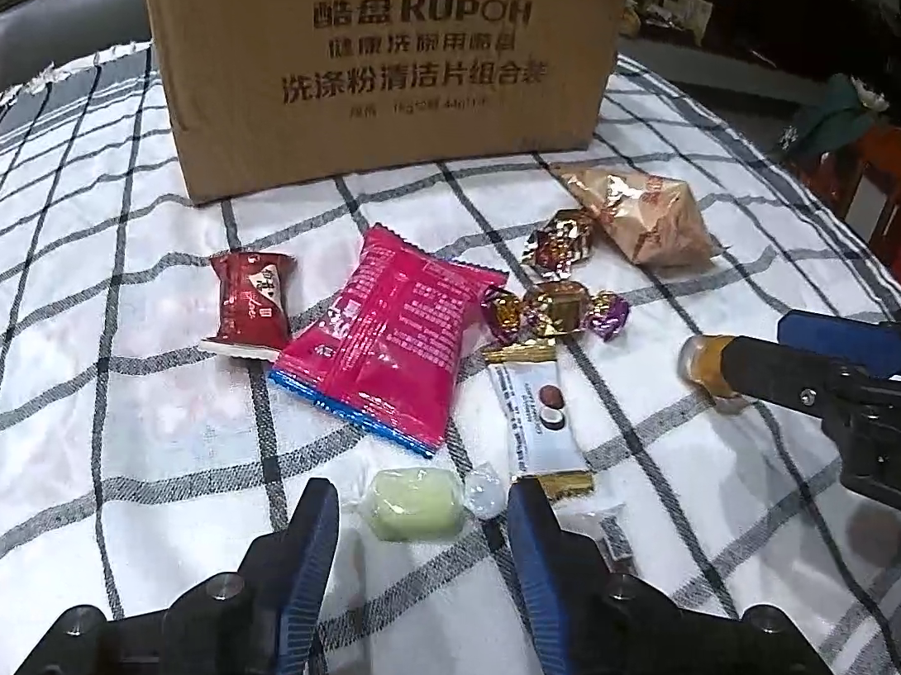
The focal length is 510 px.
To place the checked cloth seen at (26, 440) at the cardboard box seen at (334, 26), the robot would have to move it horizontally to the right in the image.
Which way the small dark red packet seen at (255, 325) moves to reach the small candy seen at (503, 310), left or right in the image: right.
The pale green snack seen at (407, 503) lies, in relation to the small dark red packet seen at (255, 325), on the right side of it in the image.
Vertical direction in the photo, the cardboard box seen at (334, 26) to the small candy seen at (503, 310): down.
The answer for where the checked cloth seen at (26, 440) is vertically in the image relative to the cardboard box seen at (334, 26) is down.
